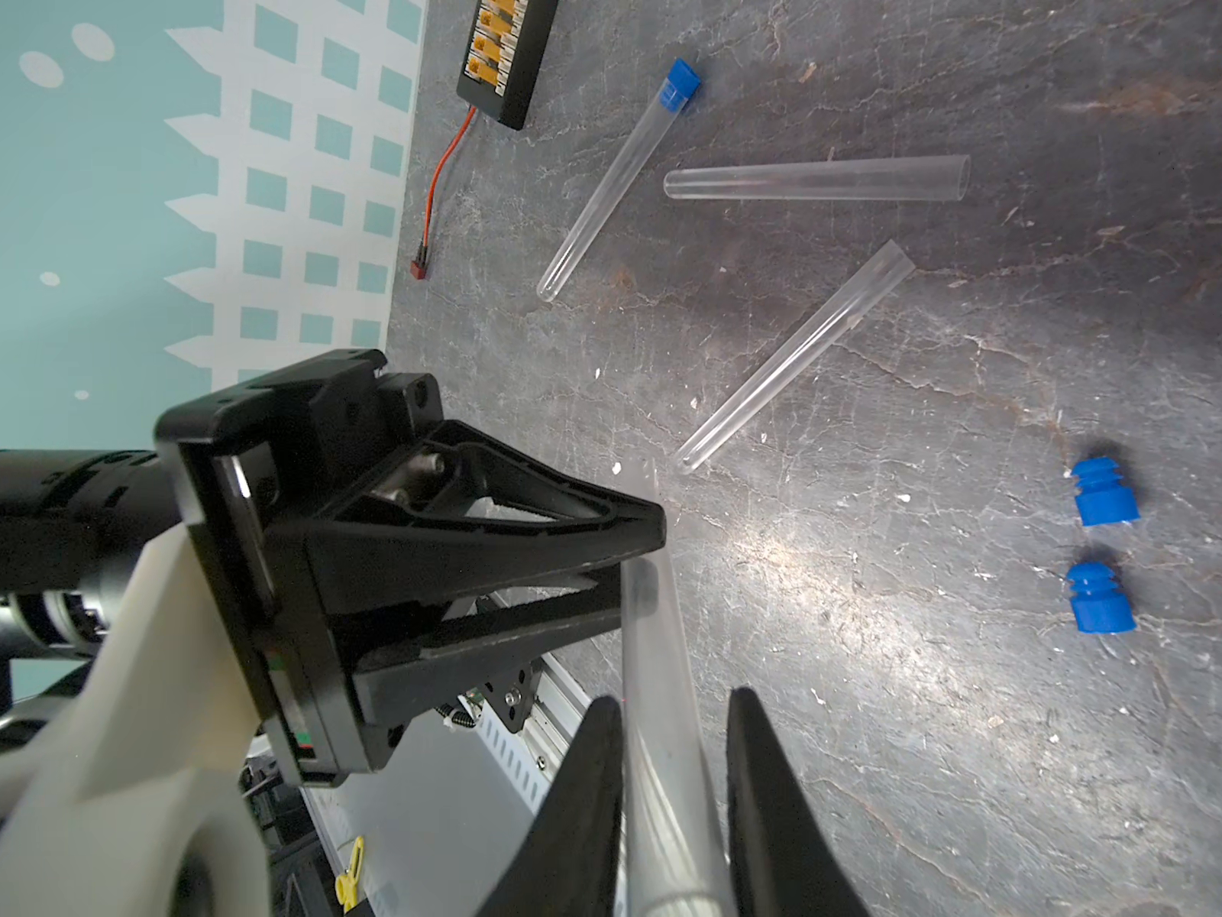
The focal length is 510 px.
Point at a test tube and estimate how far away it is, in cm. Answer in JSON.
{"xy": [681, 81], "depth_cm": 27.3}
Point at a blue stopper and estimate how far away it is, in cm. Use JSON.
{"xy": [1099, 603], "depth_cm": 17.4}
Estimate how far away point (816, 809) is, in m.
0.257
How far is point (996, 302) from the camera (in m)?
0.200
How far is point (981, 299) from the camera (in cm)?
20.3
